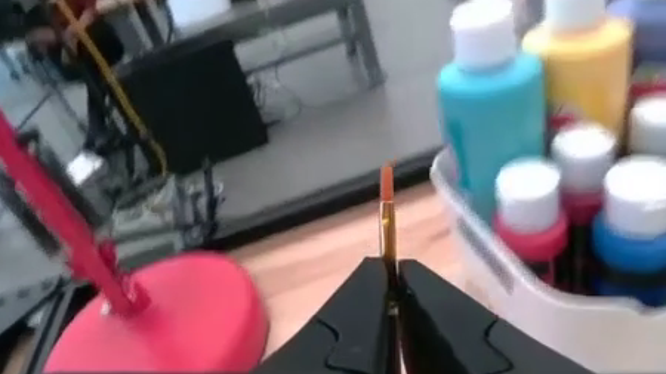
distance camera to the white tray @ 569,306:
17.7 cm
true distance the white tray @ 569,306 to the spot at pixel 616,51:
12.2 cm
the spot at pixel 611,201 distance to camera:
19.1 cm
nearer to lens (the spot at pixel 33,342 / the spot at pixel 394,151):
the spot at pixel 33,342
